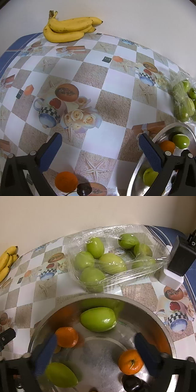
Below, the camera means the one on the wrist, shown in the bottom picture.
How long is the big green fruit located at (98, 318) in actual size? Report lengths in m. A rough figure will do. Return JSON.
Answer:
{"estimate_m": 0.05}
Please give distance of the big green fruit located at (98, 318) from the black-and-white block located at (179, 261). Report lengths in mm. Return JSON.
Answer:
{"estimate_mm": 171}
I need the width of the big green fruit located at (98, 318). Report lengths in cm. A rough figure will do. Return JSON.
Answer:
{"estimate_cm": 4}
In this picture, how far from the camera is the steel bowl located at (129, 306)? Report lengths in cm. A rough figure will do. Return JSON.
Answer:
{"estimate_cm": 15}
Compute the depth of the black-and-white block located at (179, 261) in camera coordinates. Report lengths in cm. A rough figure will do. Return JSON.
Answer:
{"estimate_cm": 12}
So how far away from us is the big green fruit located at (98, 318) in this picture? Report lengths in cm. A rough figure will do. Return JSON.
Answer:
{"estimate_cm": 15}
